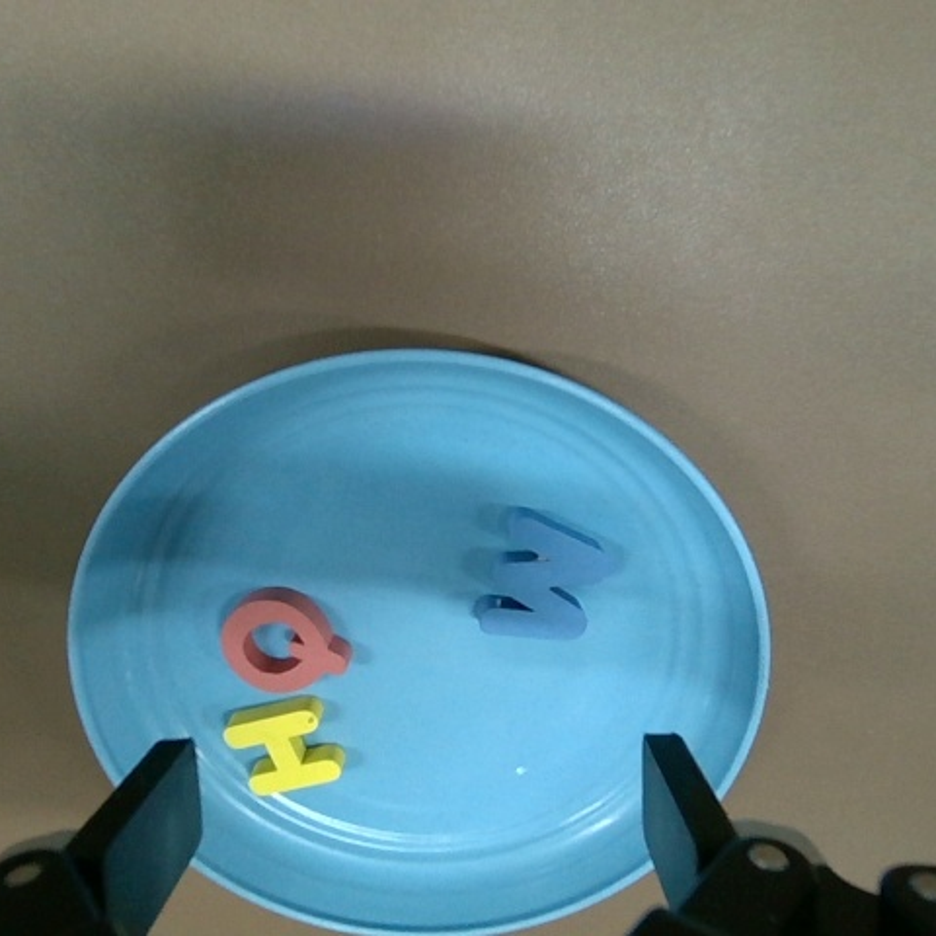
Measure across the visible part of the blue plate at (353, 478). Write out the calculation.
Actual span ~ 19.3 cm
Opposite edges: (71, 642), (767, 642)
Span in pixels = 767 - 71 = 696 px
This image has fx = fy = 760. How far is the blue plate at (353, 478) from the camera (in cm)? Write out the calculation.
Depth = focal length * actual span / span in pixels = 760 * 19.3 / 696 = 21.1 cm
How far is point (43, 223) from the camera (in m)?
0.194
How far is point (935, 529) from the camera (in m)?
0.224
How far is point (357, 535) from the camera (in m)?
0.221
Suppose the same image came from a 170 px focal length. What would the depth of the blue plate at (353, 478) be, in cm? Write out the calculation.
Depth = focal length * actual span / span in pixels = 170 * 19.3 / 696 = 4.7 cm
